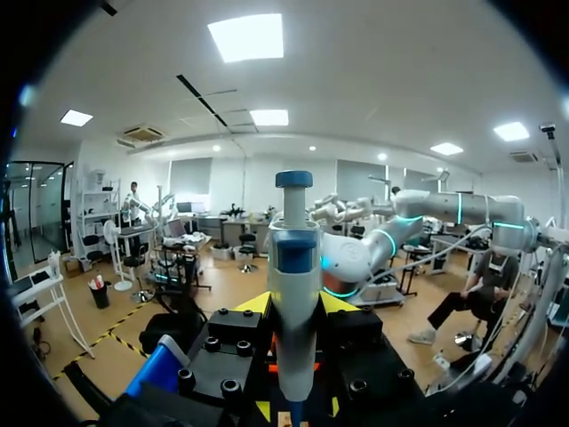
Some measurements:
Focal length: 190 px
Distance of pixel x=164, y=144 from the lens, in metres?
About 3.34 m
Is pixel x=332, y=221 set back farther from the camera than pixel x=437, y=269? (yes/no)
No
So how far away from us is pixel x=305, y=138 in this picture, in metres?
About 3.57 m
Find the depth of pixel x=233, y=228. Answer in metres.
About 3.94 m
Which of pixel x=252, y=253 and pixel x=259, y=190 is at the front, depth-wise?
Pixel x=252, y=253
